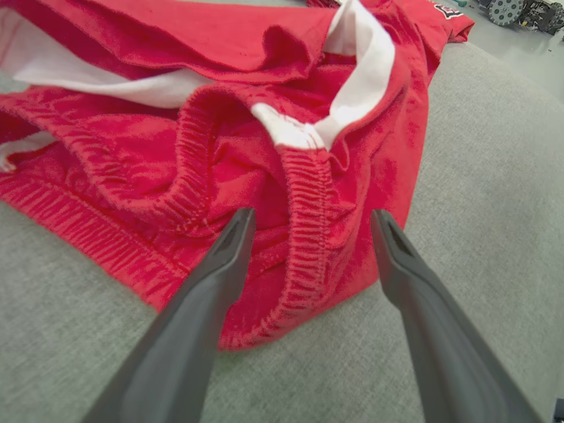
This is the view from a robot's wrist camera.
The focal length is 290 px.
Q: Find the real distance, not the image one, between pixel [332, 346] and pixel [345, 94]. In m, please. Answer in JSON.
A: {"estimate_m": 0.106}
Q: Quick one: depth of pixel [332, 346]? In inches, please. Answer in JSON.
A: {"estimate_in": 4.7}
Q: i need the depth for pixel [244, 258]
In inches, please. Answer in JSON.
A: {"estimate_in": 3.5}
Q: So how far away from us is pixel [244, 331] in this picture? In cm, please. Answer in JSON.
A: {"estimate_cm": 10.6}
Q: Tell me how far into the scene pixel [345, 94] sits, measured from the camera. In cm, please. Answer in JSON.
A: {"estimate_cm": 11.8}
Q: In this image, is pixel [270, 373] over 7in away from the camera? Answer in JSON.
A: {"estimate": false}
